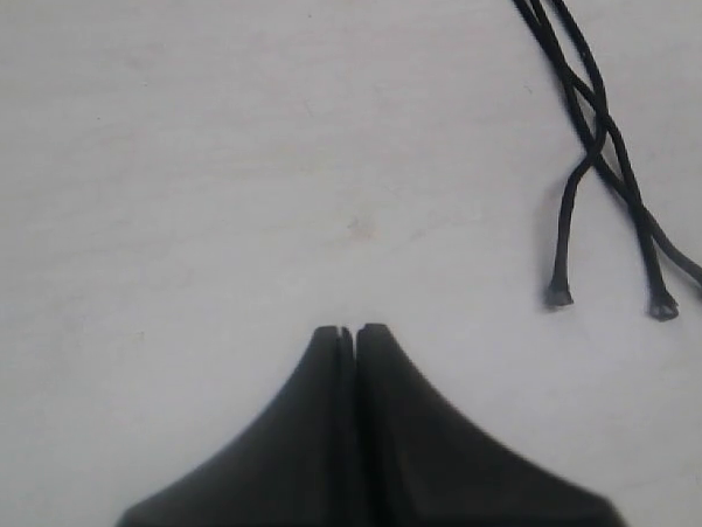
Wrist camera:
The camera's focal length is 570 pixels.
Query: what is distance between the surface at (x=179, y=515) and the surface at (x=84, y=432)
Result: about 0.265 m
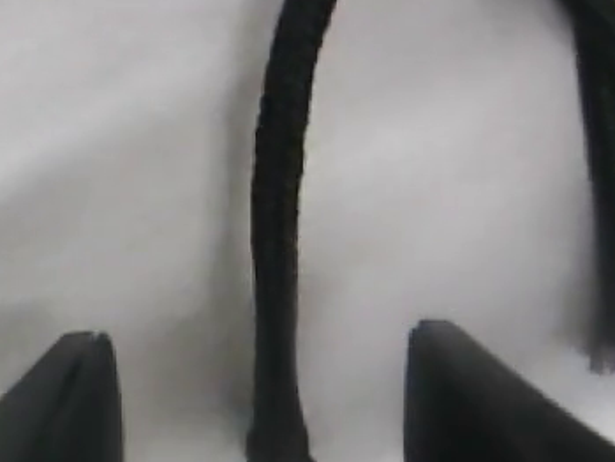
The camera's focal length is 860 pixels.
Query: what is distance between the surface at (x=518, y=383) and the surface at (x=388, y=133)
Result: about 0.057 m
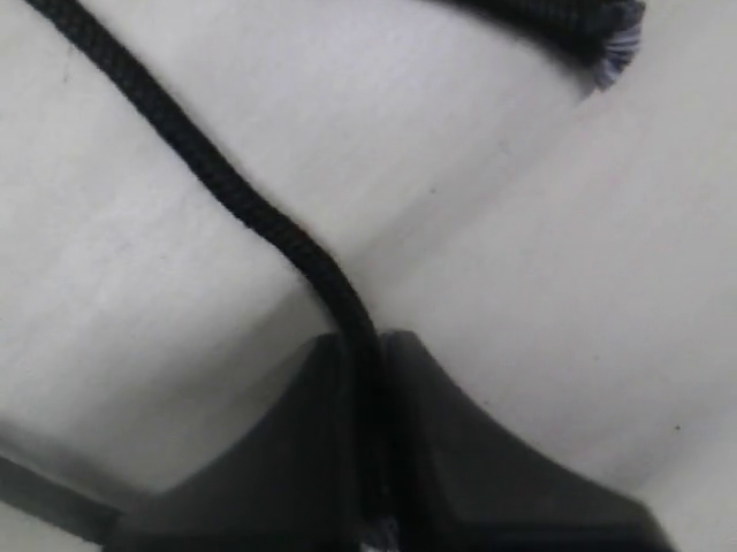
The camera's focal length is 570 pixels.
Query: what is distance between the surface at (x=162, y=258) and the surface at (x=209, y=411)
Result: about 0.033 m
